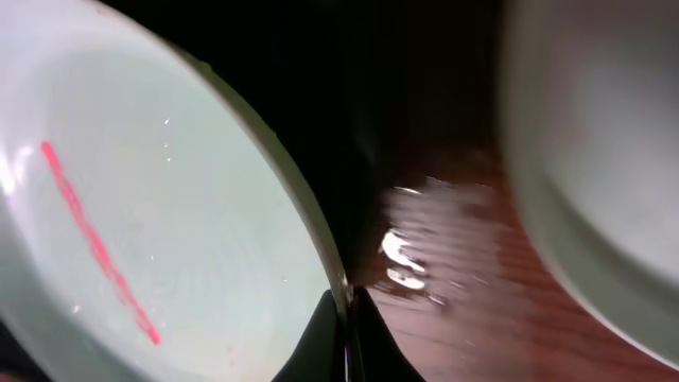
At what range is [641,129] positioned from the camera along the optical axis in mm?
87

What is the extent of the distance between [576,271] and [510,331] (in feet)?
0.111

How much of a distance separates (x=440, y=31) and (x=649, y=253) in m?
0.089

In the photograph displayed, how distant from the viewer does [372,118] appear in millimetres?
106

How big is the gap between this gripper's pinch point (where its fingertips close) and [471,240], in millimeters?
53

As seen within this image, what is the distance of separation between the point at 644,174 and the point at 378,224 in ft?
0.250

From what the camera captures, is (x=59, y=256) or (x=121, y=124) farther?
(x=59, y=256)

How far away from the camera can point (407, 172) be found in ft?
0.363

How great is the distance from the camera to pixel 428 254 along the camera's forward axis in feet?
0.398

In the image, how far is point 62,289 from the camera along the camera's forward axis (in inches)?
6.12

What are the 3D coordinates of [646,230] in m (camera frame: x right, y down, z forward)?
(0.089, 0.012, 0.097)

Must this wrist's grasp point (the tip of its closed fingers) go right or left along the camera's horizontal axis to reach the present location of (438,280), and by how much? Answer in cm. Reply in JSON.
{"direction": "right", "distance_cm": 3.7}

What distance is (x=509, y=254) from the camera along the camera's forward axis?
0.113 metres

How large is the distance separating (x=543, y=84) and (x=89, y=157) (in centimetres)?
15.7

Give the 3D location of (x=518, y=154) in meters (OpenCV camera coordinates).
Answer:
(0.053, -0.010, 0.099)

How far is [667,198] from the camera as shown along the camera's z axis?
9.2cm

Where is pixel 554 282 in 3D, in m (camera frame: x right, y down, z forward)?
(0.072, 0.031, 0.113)

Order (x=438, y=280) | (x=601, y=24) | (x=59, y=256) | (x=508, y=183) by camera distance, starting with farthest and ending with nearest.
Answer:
1. (x=59, y=256)
2. (x=438, y=280)
3. (x=508, y=183)
4. (x=601, y=24)

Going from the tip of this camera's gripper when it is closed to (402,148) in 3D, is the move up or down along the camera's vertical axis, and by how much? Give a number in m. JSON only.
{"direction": "up", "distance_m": 0.048}

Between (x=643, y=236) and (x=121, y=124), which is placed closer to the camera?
(x=643, y=236)

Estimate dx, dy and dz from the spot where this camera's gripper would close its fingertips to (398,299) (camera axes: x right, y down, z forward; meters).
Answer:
(0.024, 0.008, 0.039)

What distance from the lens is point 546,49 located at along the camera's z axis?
0.086m

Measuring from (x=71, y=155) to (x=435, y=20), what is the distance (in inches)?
5.60

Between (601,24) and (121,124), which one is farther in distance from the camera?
(121,124)

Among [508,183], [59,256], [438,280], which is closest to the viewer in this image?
[508,183]

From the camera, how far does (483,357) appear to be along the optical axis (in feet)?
0.444
